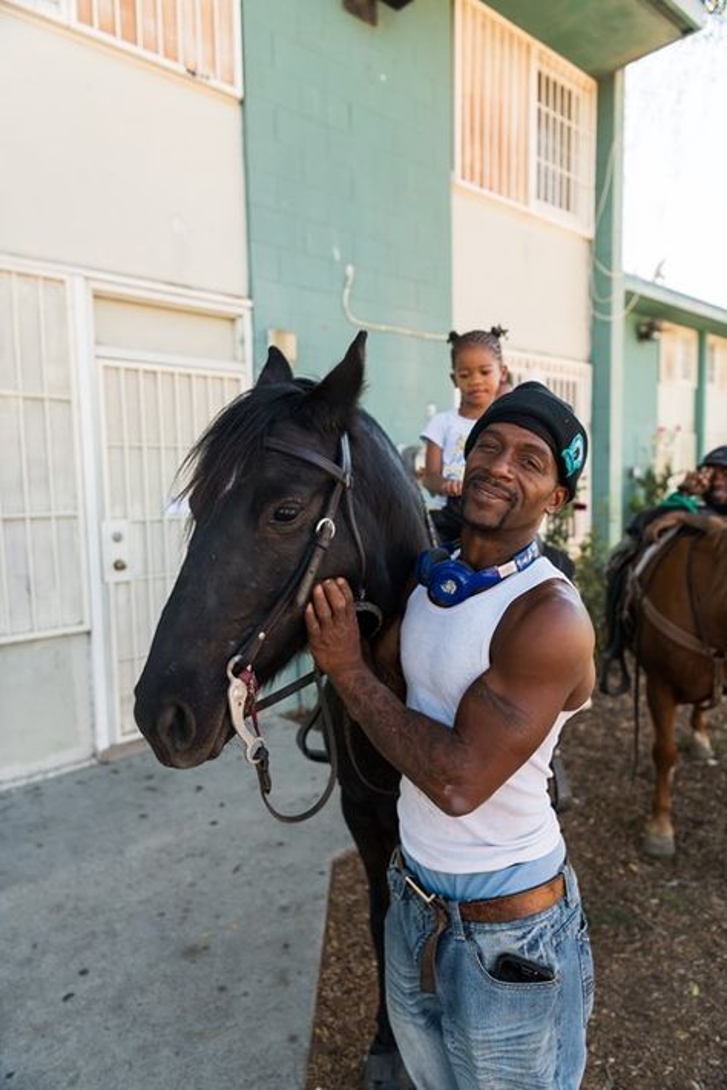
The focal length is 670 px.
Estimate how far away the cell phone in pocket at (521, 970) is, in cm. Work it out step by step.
Edges: (493, 965), (554, 977)
True span ~ 11.4 cm
Apparent span = sqrt((554 - 493)**2 + (977 - 965)**2) = 62 px
Distance = focal length * true span / apparent span = 670 * 11.4 / 62 = 123.2 cm
